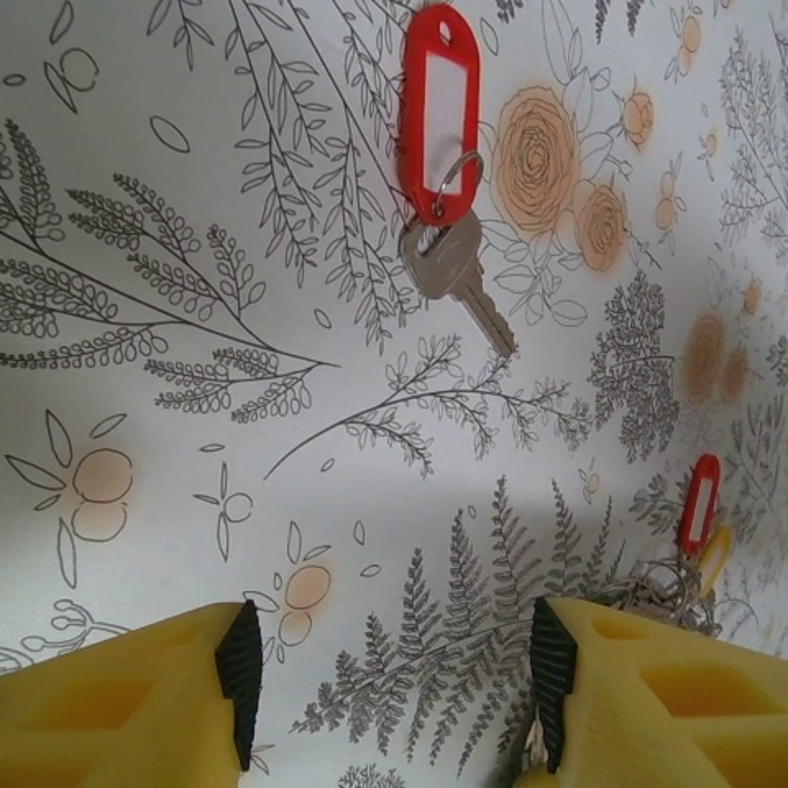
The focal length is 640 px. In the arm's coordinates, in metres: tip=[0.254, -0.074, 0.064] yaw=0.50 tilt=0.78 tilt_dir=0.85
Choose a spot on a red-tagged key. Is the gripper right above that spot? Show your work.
Red-tagged key: at (442, 61)
Going straight down, the gripper lands at: (221, 524)
Gap right in the image ≈ 0.059 m
Gap up in the image ≈ 0.098 m
Image right, in the arm's axes = (cos(yaw), sin(yaw)) = (cos(0.50), sin(0.50)) = (0.878, 0.479)
Image up, in the arm's axes = (-sin(yaw), cos(yaw)) = (-0.479, 0.878)
Move = gap right × image right + gap up × image up = 0.059 × (0.878, 0.479) + 0.098 × (-0.479, 0.878) = (0.005, 0.114) m
New position = tip + move = (0.254, -0.074) + (0.005, 0.114) = (0.259, 0.040) m
Length of the move = √(0.005² + 0.114²) = 0.114 m
Lined up (within 0.02 m)? 0.114 ≥ 0.02, so no
